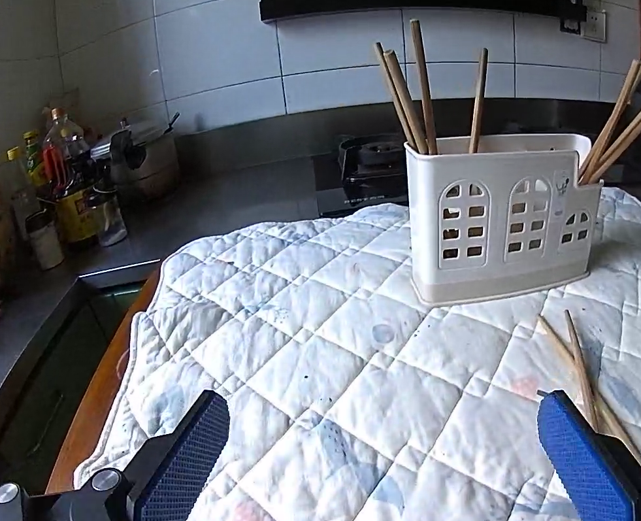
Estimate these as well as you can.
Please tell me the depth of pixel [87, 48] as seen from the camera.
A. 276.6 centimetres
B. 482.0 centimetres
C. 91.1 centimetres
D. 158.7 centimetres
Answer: C
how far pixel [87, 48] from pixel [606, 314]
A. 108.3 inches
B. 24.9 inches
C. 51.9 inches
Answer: C
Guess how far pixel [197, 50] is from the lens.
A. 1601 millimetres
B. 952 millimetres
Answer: B
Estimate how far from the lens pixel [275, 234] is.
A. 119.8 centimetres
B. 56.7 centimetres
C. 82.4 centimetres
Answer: B
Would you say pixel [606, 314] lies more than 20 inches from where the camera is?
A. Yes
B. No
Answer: B
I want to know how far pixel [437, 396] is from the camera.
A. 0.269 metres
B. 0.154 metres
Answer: A
